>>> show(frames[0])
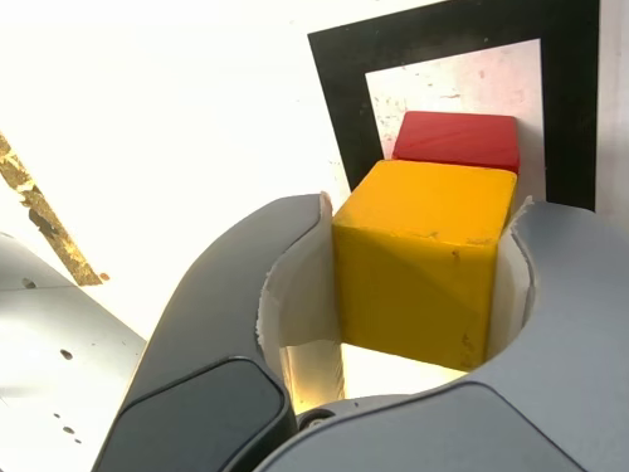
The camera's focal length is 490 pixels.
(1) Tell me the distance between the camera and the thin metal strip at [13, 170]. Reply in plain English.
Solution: It's 26.5cm away.
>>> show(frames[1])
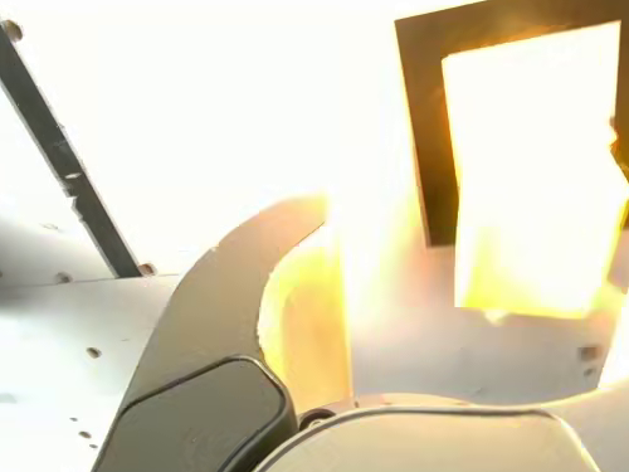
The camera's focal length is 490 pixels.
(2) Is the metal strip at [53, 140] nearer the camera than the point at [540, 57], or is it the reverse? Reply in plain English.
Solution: That's the point at [540, 57].
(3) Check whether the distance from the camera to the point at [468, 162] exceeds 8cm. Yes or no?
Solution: Yes.
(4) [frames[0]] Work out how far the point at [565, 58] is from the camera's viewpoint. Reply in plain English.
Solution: The point at [565, 58] sits about 16.2cm away.
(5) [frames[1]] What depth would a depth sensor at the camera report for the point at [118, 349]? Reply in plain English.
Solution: Somewhere near 34.3cm.
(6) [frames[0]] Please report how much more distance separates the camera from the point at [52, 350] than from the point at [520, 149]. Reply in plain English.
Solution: It's 17.8cm deeper.
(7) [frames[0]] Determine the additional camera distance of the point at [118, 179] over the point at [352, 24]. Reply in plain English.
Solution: by 7.3cm
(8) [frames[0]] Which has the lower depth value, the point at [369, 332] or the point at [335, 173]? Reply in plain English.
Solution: The point at [369, 332] is closer.
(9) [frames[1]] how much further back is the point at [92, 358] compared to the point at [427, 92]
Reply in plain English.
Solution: About 15.7cm further away.
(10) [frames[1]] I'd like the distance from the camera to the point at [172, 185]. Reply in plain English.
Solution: About 25.5cm from the camera.
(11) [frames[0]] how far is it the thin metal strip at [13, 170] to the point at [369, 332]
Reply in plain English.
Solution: I'd say 23.1cm.
